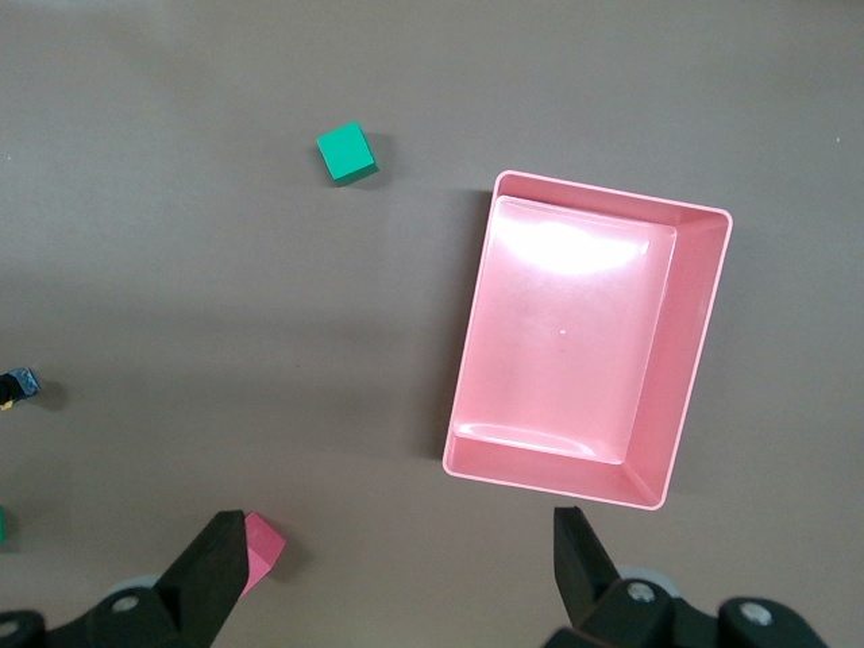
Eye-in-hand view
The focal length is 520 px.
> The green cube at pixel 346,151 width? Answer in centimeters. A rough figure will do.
I'd say 5 cm.
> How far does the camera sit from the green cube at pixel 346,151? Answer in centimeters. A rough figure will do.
Close to 56 cm.
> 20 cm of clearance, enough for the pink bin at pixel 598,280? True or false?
False.
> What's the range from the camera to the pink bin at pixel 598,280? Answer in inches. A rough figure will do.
Maybe 25 in.
